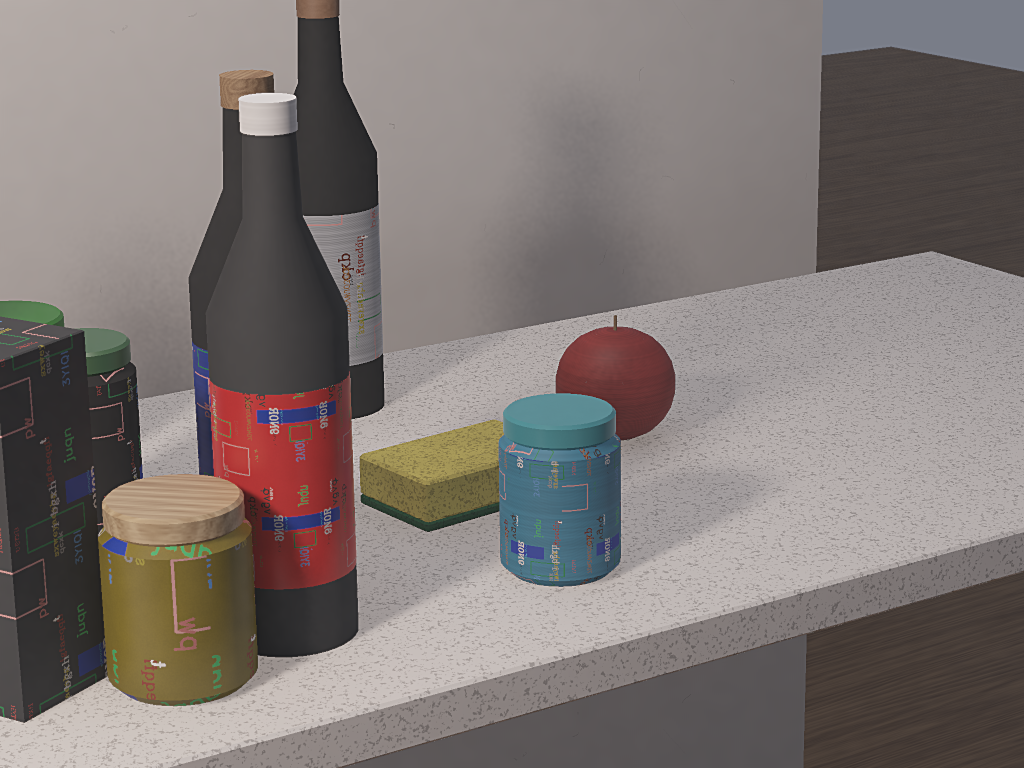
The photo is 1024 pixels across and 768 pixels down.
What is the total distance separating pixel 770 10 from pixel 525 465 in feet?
3.133

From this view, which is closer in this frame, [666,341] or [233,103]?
[233,103]

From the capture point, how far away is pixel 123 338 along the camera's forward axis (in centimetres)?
144.5

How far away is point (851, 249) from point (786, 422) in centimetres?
338.5

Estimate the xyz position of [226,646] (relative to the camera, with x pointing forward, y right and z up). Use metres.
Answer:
(1.220, -0.148, -0.136)

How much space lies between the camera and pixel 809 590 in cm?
136.9

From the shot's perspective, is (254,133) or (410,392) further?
(410,392)

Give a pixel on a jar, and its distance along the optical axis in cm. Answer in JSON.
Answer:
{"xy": [178, 589], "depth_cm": 119.9}

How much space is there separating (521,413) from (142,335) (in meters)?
0.636

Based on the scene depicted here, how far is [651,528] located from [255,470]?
0.312 meters

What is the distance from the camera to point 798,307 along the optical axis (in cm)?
195.7

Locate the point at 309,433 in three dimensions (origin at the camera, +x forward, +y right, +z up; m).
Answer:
(1.249, -0.108, -0.026)

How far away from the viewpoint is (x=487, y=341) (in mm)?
1871

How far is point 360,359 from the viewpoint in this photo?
167.5 cm

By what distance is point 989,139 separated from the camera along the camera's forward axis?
610.1 cm

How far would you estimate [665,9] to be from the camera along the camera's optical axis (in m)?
2.125

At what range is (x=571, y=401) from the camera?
4.554 ft
